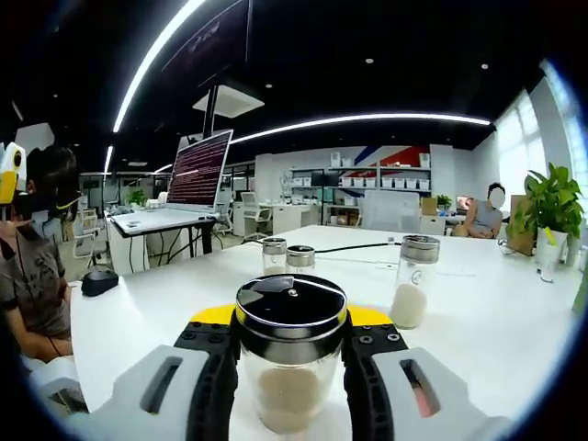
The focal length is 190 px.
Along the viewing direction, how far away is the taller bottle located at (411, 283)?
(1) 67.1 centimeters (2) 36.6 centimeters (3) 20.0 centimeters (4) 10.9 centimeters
3
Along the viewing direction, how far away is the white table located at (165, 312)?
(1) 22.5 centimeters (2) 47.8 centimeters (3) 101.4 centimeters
1
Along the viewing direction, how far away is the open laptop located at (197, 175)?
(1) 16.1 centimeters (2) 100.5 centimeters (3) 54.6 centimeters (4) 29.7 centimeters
3
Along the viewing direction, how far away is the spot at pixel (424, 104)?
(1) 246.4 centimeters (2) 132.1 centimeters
1
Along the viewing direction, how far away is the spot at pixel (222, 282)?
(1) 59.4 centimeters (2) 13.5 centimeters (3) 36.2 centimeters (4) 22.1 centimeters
3
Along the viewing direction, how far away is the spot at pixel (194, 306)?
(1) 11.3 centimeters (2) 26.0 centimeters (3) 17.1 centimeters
2
